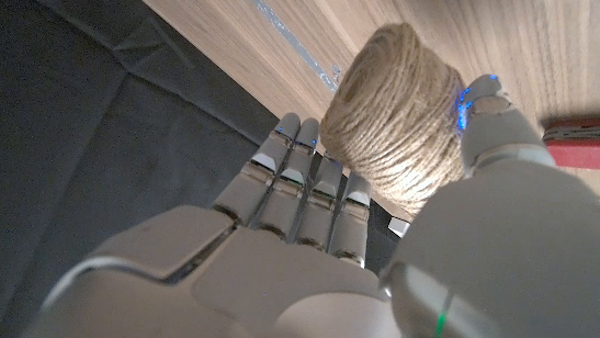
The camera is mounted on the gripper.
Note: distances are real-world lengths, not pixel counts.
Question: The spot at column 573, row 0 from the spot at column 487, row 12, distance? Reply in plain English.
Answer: The direct distance between the spot at column 573, row 0 and the spot at column 487, row 12 works out to 44 mm.

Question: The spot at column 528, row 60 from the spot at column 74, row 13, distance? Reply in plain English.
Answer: The direct distance between the spot at column 528, row 60 and the spot at column 74, row 13 works out to 597 mm.

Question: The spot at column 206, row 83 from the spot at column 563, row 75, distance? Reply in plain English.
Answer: The direct distance between the spot at column 206, row 83 and the spot at column 563, row 75 works out to 528 mm.

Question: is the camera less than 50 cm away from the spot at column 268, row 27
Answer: Yes

